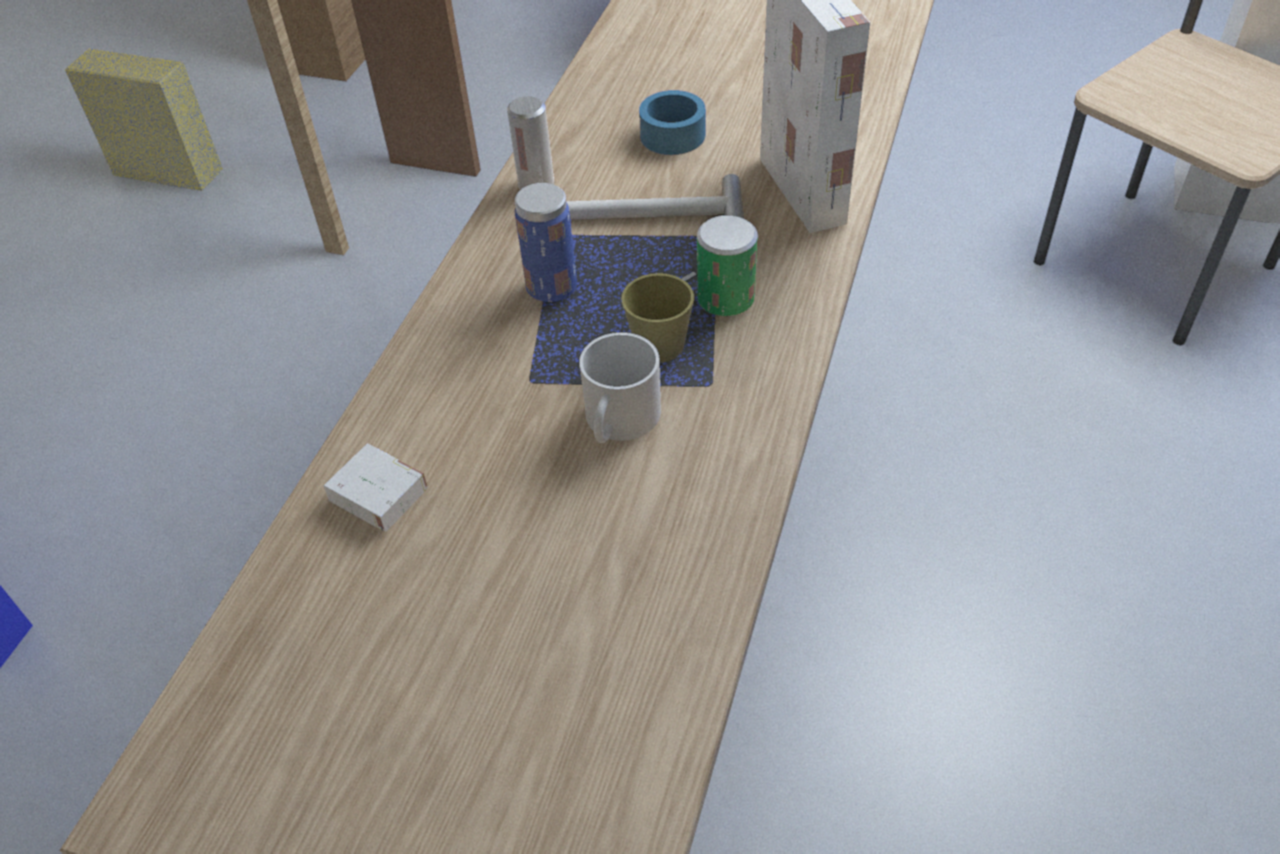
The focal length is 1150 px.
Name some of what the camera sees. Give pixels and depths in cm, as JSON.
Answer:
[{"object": "jar", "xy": [545, 242], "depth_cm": 142.7}, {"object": "mug", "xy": [624, 403], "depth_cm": 129.5}]

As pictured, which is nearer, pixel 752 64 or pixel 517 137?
pixel 517 137

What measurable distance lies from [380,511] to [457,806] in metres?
0.342

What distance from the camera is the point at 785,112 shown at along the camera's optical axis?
5.092 ft

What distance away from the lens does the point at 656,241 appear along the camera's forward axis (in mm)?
1582

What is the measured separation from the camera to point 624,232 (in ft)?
5.246

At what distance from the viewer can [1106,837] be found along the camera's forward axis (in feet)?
6.116

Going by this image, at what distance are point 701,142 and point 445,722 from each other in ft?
3.223

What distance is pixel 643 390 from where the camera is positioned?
1292 millimetres

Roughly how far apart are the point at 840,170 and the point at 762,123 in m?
0.187

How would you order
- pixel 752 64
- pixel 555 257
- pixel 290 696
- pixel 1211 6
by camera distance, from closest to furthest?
1. pixel 290 696
2. pixel 555 257
3. pixel 752 64
4. pixel 1211 6

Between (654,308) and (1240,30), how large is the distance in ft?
6.149

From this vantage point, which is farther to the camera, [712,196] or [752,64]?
[752,64]

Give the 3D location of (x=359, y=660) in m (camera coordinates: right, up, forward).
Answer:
(-0.283, -0.235, 1.161)

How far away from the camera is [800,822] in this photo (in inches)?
74.87

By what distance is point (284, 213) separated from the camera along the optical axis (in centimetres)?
306.2

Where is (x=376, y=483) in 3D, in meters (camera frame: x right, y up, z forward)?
(-0.292, -0.063, 1.278)

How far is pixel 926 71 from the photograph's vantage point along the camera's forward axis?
3391mm
